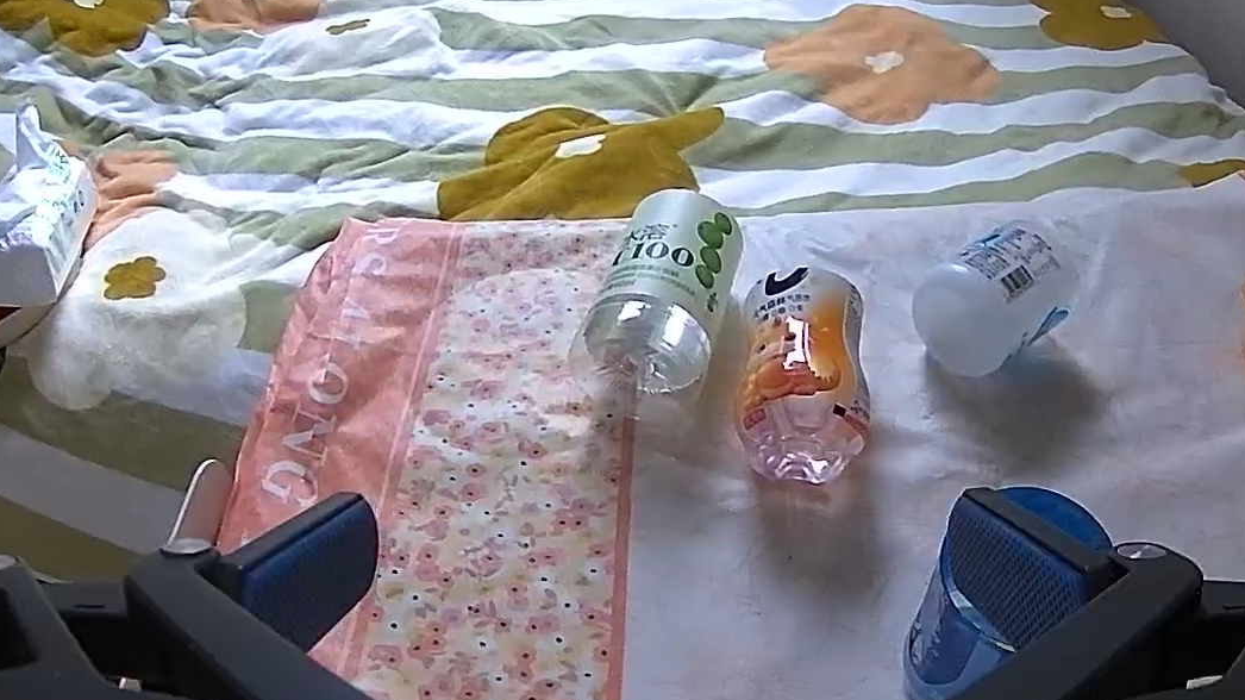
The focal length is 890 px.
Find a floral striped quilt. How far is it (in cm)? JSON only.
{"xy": [560, 42], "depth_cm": 109.0}
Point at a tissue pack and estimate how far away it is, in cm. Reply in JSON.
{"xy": [25, 232], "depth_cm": 66.5}
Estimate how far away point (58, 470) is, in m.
0.66
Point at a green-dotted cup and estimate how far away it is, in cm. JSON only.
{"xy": [663, 291], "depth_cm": 40.3}
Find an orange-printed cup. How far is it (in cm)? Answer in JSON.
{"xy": [799, 374], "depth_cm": 36.7}
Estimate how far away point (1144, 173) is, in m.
0.75
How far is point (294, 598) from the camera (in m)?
0.11
